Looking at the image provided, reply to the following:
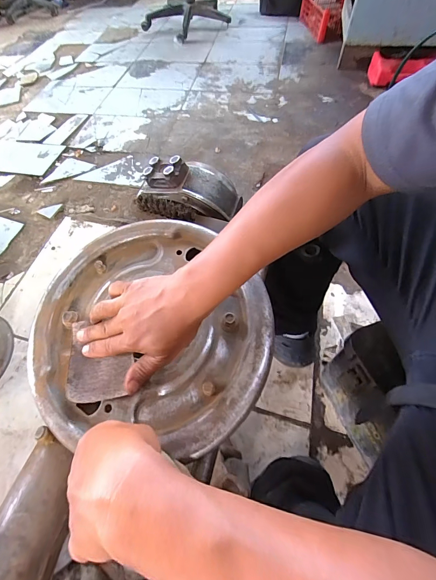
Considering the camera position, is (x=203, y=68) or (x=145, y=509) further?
(x=203, y=68)

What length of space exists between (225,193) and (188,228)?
122mm

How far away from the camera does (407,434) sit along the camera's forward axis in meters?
0.343

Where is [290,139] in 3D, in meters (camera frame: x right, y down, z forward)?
(0.273, -0.593, 1.141)

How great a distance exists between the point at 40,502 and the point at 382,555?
31.0 centimetres

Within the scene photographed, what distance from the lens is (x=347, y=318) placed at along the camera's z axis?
2.642 feet

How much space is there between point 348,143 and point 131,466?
312 mm

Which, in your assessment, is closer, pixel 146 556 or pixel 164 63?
pixel 146 556

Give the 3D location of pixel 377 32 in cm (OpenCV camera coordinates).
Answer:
(58.1, -95.4, 105.3)

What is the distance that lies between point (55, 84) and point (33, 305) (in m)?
1.280

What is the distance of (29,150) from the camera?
3.586 ft

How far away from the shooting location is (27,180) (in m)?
1.027

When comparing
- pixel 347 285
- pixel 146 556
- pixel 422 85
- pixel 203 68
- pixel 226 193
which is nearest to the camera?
pixel 146 556

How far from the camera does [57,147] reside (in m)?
1.093

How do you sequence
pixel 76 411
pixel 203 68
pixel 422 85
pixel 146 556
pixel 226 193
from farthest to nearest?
pixel 203 68
pixel 226 193
pixel 76 411
pixel 422 85
pixel 146 556

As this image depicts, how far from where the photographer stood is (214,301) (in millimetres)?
324

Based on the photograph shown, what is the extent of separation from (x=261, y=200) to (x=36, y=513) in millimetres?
388

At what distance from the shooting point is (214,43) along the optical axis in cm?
157.2

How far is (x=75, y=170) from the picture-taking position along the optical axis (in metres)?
1.038

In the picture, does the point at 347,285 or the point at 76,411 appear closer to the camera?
the point at 76,411

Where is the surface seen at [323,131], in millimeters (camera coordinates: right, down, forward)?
(439, -685, 1262)

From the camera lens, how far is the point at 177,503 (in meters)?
0.203

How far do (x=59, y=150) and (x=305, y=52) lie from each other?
1.306 metres
